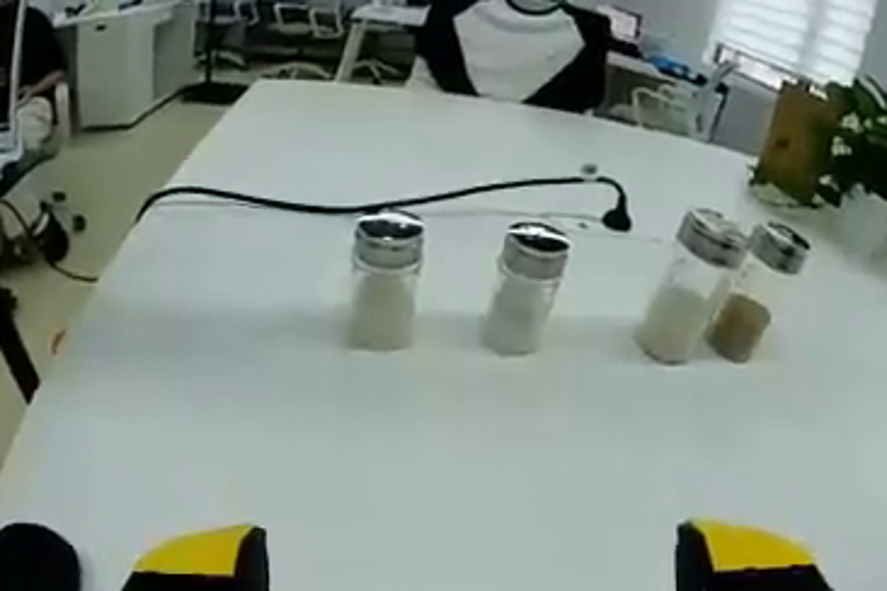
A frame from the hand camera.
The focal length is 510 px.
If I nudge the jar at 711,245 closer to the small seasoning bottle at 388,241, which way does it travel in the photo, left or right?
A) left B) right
A) left
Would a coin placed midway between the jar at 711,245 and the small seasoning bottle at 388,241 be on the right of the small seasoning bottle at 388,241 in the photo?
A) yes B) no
A) yes
